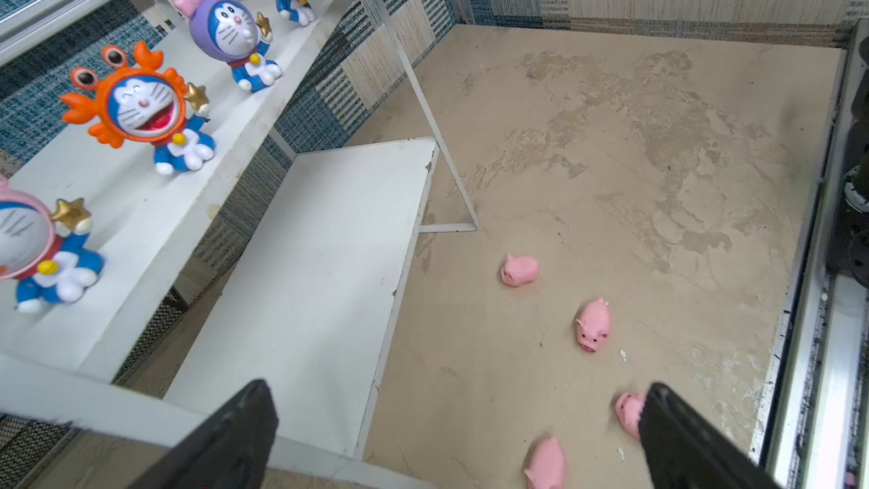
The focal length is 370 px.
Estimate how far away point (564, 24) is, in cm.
81.4
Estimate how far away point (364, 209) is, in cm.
37.2
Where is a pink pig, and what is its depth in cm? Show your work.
Position in the image: (546, 472)
Endpoints: (524, 473), (566, 473)
Span in the image = 566 - 524 = 42 px
Physical span: about 3.5 cm
Distance from the camera = focal length * physical span / span in the image = 370 * 3.5 / 42 = 30.8 cm
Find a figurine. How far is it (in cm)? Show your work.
Position in the image: (225, 35)
Endpoints: (207, 54), (249, 11)
Span in the image = sqrt((249 - 207)^2 + (54 - 11)^2) = 60 px
Physical span: about 2.8 cm
Distance from the camera = focal length * physical span / span in the image = 370 * 2.8 / 60 = 17.3 cm
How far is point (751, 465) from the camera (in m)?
0.069
